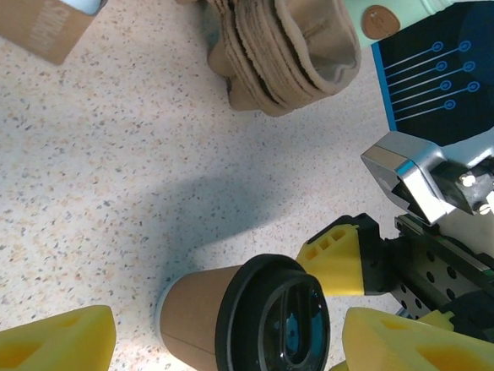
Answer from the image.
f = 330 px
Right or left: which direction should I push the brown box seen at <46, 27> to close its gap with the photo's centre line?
Right.
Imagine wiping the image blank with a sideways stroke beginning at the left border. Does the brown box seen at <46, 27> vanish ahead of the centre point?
Yes.
